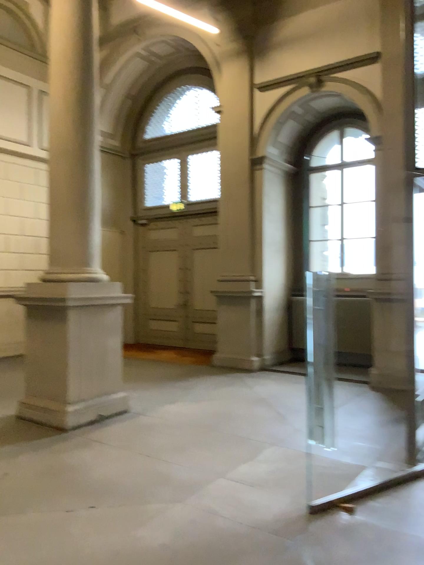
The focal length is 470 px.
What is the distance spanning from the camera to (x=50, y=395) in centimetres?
478

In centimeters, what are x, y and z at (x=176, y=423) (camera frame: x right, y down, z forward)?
(-36, 142, 470)

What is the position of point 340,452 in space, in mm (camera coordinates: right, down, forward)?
(1058, 1429, 3945)

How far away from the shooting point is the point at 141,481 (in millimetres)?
3430

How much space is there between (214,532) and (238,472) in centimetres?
83

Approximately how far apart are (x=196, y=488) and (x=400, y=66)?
356 cm

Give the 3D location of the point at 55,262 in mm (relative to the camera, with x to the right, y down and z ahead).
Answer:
(-1646, -190, 4949)

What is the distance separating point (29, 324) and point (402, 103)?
410 cm

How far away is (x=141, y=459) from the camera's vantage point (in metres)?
3.84

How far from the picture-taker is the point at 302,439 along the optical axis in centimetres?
436

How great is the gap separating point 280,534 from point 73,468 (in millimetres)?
1749

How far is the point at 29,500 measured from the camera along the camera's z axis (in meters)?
3.14

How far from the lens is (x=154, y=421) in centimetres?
478

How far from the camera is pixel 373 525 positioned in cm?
284

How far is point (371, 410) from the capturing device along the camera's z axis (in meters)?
5.00

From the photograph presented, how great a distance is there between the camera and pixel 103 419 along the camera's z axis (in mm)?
4871
